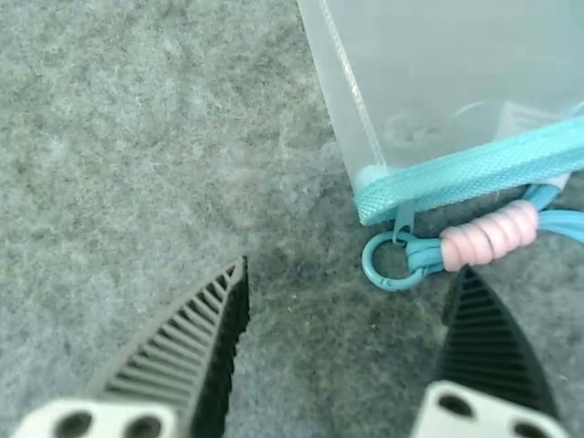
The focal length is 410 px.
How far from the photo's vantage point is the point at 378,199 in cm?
12.2

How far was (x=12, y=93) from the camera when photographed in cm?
16.0

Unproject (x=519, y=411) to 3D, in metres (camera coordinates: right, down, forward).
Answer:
(0.040, 0.033, 0.071)

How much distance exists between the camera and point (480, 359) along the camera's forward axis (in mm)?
88

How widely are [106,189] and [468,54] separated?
138mm

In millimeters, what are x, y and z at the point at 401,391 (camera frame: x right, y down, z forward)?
(35, 53, 130)

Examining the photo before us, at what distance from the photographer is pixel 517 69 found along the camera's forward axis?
0.474 ft

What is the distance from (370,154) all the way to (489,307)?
64 mm

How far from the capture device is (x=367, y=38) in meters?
0.151

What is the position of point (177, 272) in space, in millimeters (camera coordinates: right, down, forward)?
(-39, 17, 142)

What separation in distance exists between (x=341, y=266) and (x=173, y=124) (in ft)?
0.262

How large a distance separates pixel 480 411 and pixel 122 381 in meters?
0.067

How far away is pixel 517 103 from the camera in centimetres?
14.2

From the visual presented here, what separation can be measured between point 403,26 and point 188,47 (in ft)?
0.264

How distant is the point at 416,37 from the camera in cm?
14.9

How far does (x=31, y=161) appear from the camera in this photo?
0.505 ft

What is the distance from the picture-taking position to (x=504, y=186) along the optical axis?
0.418ft

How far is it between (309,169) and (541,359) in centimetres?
9.6
